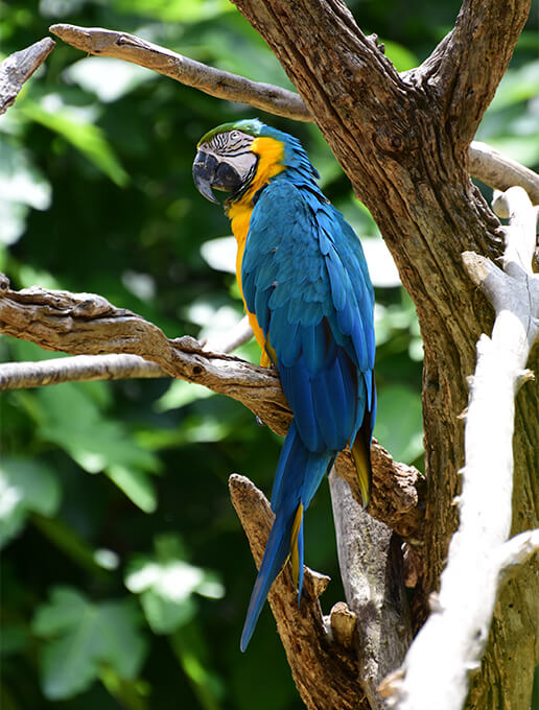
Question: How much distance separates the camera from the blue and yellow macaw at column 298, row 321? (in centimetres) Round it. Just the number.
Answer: 180

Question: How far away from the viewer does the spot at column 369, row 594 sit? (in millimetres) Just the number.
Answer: 1803

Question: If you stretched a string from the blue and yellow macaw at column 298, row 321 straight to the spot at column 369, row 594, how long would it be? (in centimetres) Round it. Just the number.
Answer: 42

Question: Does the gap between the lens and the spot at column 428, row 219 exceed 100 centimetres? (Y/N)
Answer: Y

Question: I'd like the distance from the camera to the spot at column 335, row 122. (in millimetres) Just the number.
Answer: 1672

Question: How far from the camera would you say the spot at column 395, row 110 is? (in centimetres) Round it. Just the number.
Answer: 167

